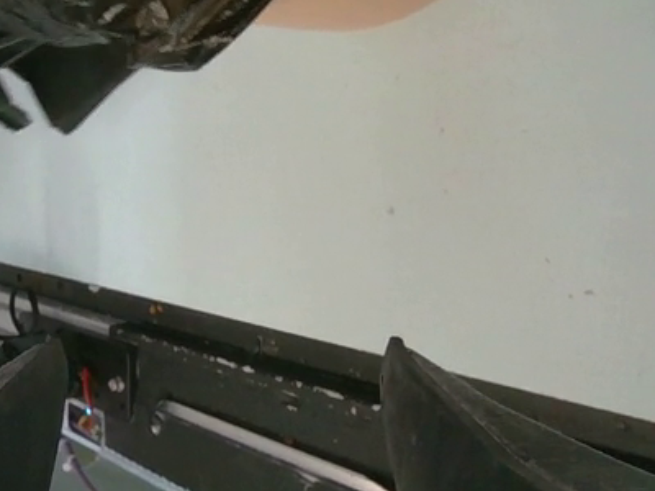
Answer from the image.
How far back from the lens is the surface at 387,211?
A. 427 millimetres
B. 290 millimetres

A. 427 millimetres

Pick the farther one: the surface at 5,192 or the surface at 267,112.
A. the surface at 267,112
B. the surface at 5,192

B. the surface at 5,192

What's the camera depth reading for the surface at 46,467?
A. 126 millimetres
B. 61 millimetres

A. 126 millimetres

Can you tell how far the surface at 257,328 is from the camera?
A. 121 millimetres
B. 247 millimetres
C. 59 millimetres
D. 504 millimetres

D. 504 millimetres

